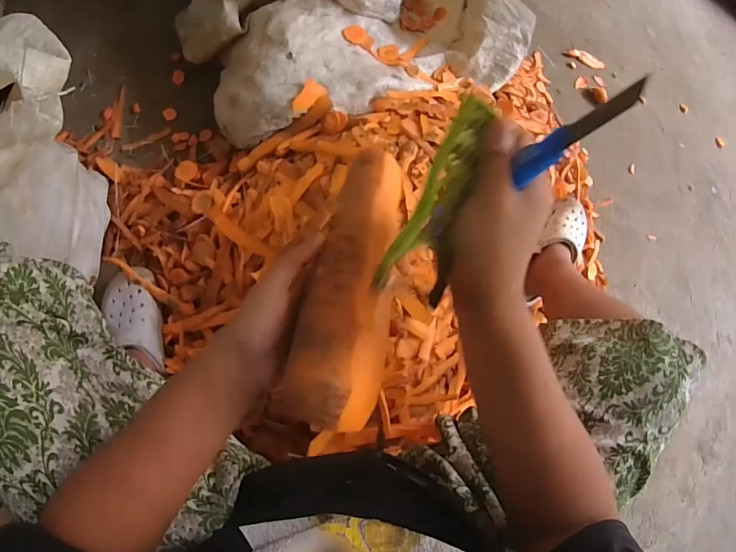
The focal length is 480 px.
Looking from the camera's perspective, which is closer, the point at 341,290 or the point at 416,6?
the point at 341,290

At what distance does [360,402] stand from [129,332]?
1.591ft

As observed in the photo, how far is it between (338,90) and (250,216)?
0.237 meters

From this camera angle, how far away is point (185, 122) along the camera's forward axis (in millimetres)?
786

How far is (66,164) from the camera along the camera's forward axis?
0.531 metres

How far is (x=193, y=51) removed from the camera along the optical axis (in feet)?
2.411

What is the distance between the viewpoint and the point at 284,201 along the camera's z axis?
63.7cm

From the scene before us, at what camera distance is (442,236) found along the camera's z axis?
10.93 inches

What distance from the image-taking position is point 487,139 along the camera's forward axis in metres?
0.258

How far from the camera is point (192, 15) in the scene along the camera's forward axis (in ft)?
2.460

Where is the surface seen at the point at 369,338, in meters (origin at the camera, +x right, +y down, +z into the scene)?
(0.001, 0.040, 0.302)

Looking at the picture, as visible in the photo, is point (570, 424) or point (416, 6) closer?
point (570, 424)

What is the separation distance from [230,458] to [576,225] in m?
0.723

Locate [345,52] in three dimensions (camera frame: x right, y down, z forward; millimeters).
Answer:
(-36, -372, 735)

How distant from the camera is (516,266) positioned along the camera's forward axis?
26.0 cm

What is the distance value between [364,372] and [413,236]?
3.71 inches

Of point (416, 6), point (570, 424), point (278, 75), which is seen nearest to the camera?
point (570, 424)

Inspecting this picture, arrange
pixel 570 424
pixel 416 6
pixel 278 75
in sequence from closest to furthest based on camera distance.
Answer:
pixel 570 424
pixel 278 75
pixel 416 6

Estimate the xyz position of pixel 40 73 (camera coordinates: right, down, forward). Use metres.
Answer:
(-0.277, -0.165, 0.306)

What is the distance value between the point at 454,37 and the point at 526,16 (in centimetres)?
15.2

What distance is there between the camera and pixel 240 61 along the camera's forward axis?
0.692 m

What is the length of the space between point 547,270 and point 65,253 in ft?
2.292
